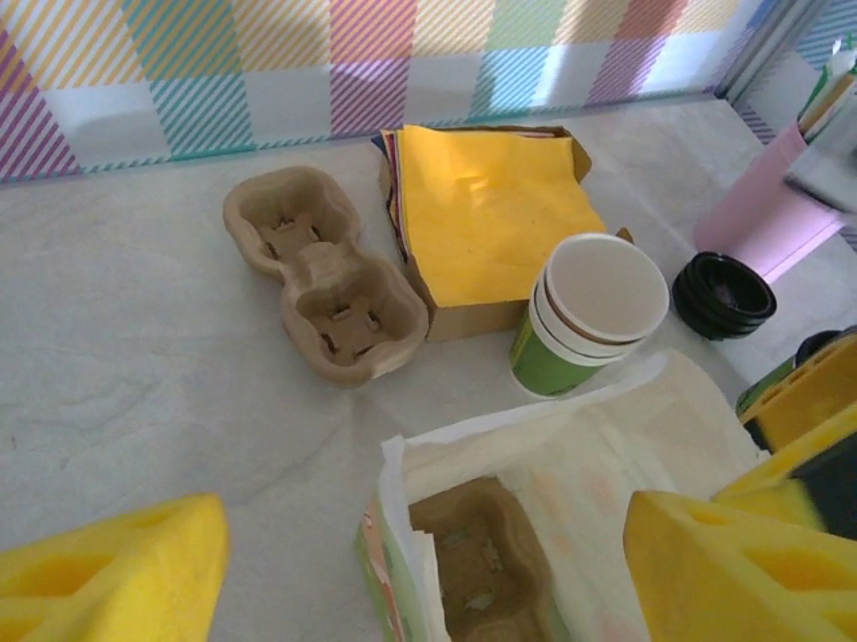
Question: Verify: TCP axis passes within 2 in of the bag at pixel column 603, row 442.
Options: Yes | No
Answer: No

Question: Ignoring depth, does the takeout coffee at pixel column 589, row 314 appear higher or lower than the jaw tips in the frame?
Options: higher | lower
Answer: higher

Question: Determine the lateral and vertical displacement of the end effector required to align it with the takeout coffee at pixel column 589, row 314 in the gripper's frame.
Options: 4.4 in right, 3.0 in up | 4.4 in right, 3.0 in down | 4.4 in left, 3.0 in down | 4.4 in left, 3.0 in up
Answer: 4.4 in right, 3.0 in down

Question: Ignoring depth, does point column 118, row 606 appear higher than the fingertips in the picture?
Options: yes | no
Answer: no

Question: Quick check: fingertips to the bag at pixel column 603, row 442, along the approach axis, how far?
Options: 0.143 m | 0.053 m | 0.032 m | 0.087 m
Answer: 0.143 m

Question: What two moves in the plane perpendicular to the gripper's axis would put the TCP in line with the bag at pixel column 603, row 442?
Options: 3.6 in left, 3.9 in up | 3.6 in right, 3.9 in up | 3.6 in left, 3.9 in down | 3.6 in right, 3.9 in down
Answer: 3.6 in right, 3.9 in down

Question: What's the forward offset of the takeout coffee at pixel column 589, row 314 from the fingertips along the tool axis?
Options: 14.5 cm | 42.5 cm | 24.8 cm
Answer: 24.8 cm

